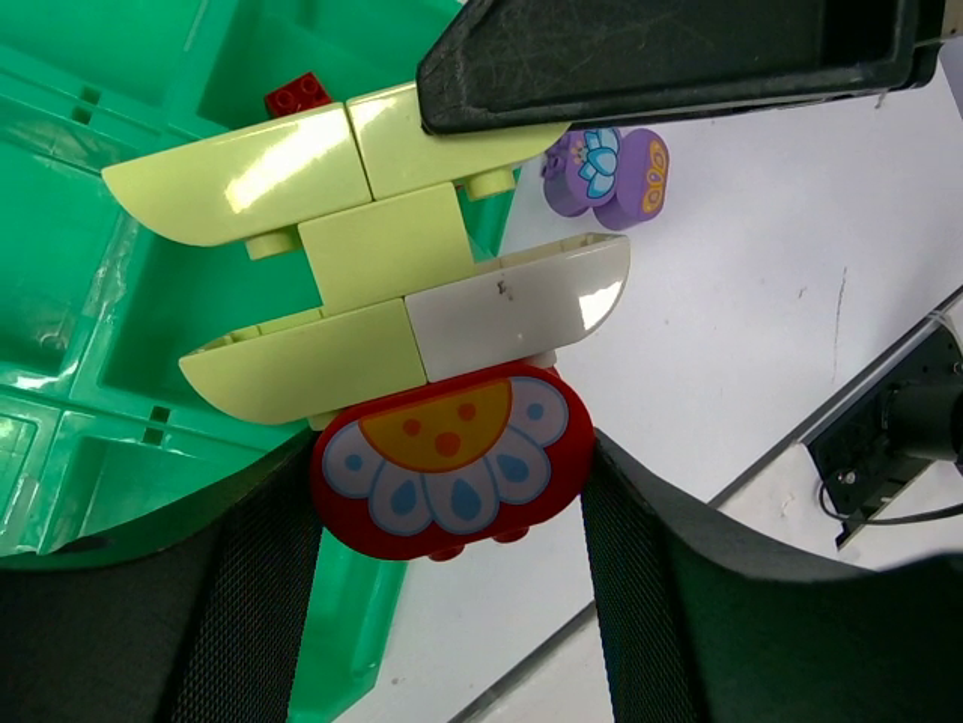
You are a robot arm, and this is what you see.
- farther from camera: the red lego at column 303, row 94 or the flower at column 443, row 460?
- The red lego.
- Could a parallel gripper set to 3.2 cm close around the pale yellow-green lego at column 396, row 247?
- Yep.
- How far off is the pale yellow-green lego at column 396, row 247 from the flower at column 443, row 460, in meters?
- 0.046 m.
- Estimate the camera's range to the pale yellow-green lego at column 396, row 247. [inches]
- 4.7 in.
